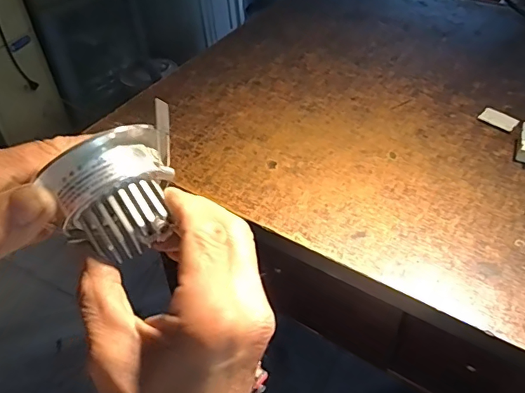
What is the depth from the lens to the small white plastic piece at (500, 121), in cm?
54.1
